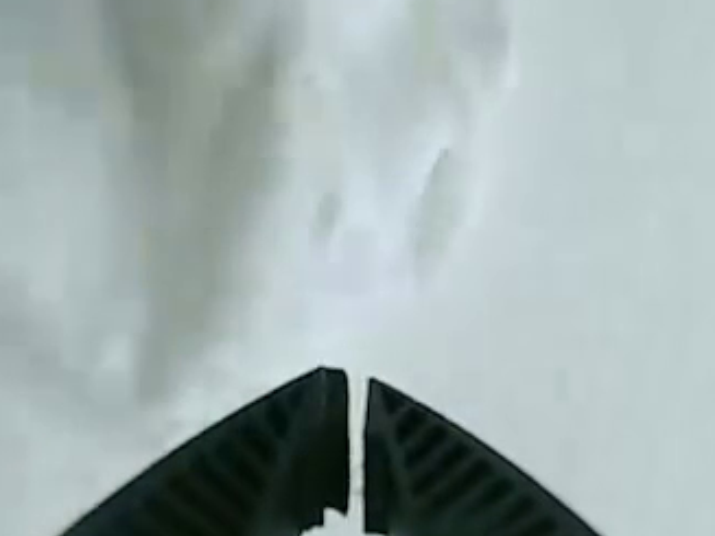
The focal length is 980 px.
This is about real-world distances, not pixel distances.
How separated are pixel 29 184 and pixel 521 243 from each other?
0.327ft

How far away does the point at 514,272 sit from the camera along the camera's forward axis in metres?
0.210

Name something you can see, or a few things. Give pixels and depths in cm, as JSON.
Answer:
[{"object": "creased white shirt", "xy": [401, 68], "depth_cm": 20.1}]

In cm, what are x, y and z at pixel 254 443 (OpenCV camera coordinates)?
(-1.2, 2.1, 11.9)

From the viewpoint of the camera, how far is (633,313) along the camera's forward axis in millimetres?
216

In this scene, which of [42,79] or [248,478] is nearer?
[248,478]

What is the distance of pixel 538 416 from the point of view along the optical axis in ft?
0.702

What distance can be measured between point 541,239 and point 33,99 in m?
0.106

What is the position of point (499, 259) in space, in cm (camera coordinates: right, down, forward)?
(3.0, -0.2, 20.9)

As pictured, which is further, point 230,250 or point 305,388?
point 230,250

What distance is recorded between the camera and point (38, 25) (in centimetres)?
18.7

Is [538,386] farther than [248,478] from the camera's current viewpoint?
Yes

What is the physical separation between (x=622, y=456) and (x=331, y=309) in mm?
74

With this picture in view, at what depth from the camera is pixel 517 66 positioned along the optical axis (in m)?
0.206

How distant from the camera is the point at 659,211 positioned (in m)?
0.215

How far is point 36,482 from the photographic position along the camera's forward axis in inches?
7.66

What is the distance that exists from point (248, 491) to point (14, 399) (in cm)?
9.9

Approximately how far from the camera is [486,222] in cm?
20.8
